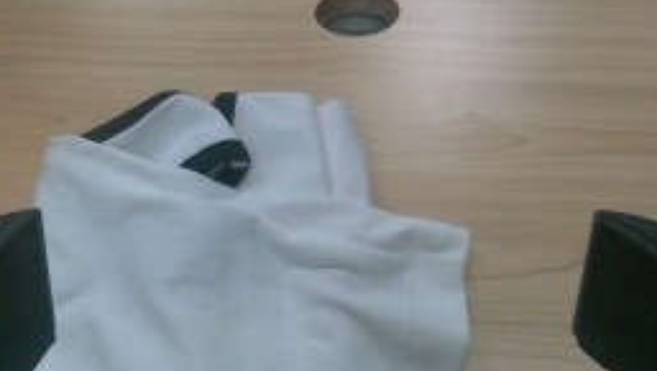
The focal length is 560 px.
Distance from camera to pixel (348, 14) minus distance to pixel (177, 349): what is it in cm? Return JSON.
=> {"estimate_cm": 17.3}
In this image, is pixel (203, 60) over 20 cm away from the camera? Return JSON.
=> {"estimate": true}
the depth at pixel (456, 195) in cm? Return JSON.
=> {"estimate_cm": 24.9}
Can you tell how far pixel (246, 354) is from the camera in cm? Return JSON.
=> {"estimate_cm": 18.7}
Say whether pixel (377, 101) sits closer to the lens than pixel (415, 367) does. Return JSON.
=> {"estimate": false}
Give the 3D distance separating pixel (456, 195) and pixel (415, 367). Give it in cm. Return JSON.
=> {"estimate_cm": 8.2}
